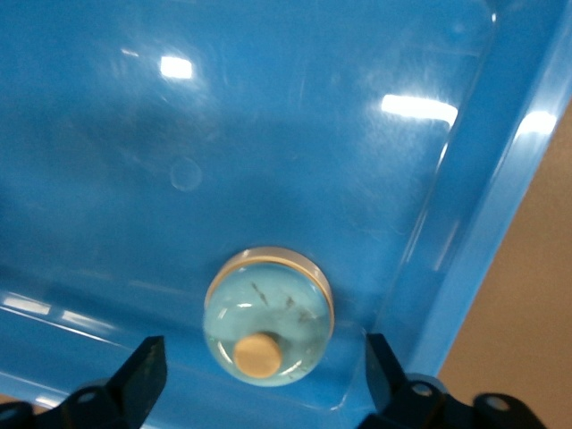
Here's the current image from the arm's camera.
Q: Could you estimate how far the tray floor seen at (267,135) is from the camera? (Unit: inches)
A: 6.4 inches
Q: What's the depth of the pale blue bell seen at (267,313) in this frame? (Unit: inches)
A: 5.7 inches
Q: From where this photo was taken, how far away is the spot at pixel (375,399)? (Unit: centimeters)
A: 13.1 centimeters
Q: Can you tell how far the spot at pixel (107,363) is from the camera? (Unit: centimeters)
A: 18.9 centimeters
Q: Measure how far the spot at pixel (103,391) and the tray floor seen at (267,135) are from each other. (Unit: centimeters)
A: 11.8 centimeters
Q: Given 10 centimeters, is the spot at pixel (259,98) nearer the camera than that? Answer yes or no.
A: no
